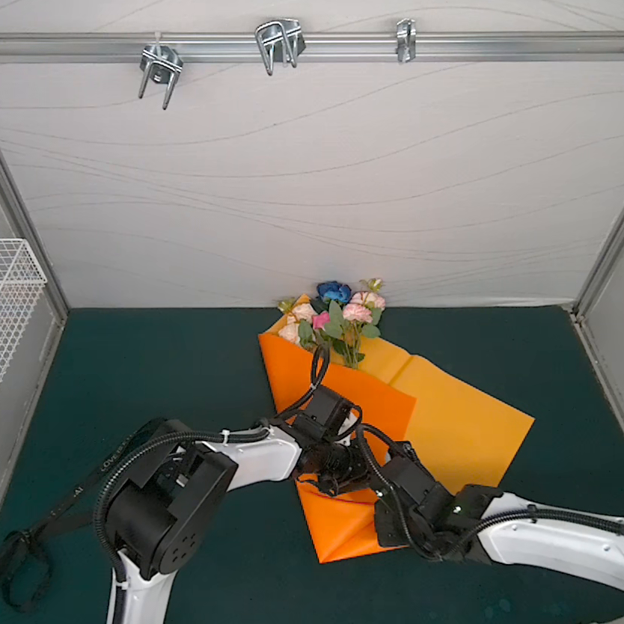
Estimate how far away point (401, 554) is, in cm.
87.8
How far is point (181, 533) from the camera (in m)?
0.512
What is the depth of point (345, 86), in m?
0.898
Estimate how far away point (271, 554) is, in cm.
89.1
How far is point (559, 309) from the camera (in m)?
1.271
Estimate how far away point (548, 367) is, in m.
1.154
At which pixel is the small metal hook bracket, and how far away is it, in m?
(405, 48), 0.798 m
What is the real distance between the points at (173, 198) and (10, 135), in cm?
28.9
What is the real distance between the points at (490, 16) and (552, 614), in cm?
89.6
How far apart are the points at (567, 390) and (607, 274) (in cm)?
28.0
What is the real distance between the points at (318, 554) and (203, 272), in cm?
63.9
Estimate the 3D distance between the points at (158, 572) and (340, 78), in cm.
76.6
